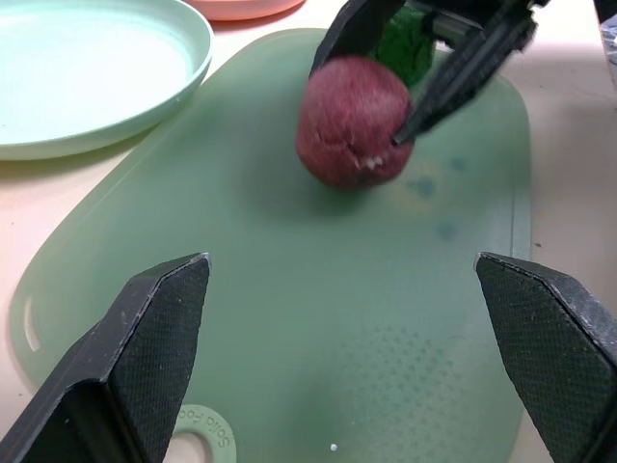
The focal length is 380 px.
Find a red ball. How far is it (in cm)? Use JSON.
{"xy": [357, 103], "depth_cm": 16.3}
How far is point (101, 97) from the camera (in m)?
0.251
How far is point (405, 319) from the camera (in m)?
0.163
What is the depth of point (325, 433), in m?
0.135
